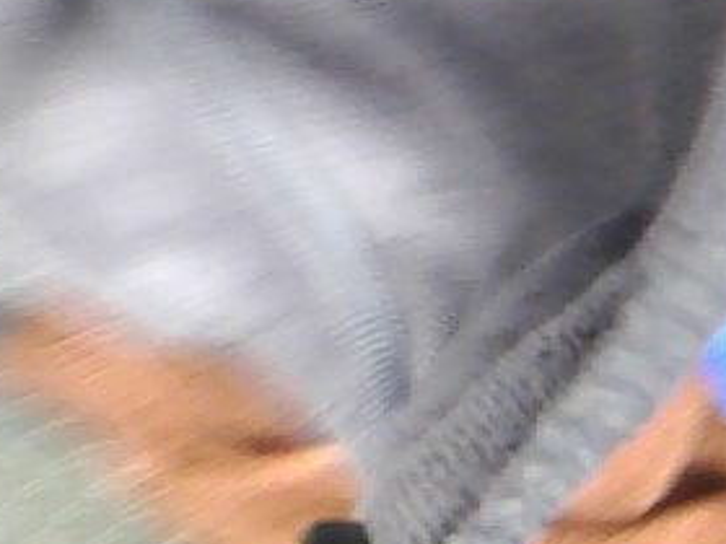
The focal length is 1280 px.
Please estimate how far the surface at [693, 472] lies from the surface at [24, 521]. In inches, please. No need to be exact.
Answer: 6 inches
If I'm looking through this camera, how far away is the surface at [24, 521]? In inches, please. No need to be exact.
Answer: 12 inches
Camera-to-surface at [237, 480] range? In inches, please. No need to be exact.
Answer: 11 inches
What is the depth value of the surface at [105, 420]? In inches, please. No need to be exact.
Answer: 13 inches
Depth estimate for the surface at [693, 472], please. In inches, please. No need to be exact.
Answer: 10 inches
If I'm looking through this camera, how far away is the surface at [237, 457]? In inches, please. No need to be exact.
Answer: 12 inches
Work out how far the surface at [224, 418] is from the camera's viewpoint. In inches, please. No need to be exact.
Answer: 12 inches
